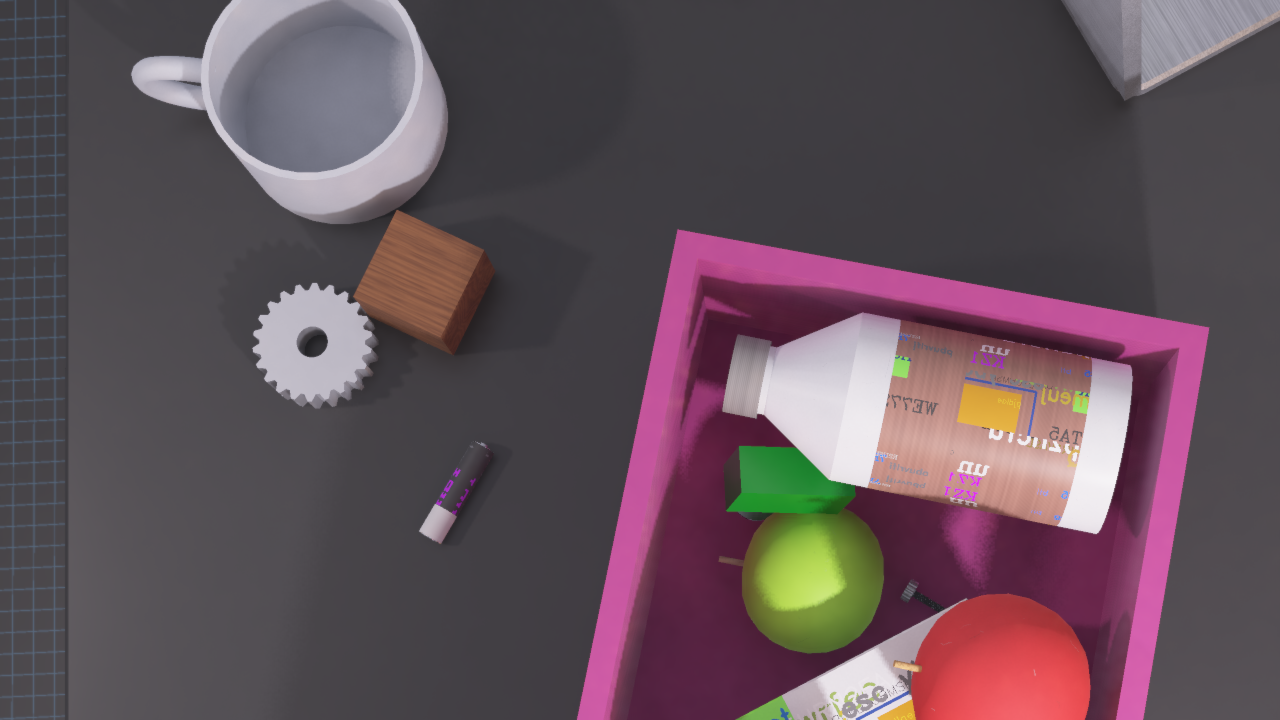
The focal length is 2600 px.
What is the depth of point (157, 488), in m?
1.093
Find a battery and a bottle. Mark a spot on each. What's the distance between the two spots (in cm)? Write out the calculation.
Battery: at (456, 491), depth ≈ 107.5 cm
Bottle: at (945, 415), depth ≈ 94.8 cm
Difference across the image ≈ 19.0 cm
Depth difference = 107.5 − 94.8 = 12.7 cm
Straight-line distance = √(difference across the image² + depth difference²) = √(19.0² + 12.7²) = 22.9 cm
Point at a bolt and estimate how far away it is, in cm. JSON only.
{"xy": [920, 597], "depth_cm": 105.7}
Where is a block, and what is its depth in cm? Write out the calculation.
Position in the image: (425, 282)
Opposite edges: (373, 256), (476, 307)
Size in the image = √((476 − 373)² + (307 − 256)²) = 115 px
Real size ≈ 4.9 cm
Depth = focal length × real size ÷ size in the image = 2600 × 4.9 ÷ 115 = 110.8 cm
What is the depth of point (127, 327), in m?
1.107
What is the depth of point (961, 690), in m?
0.914
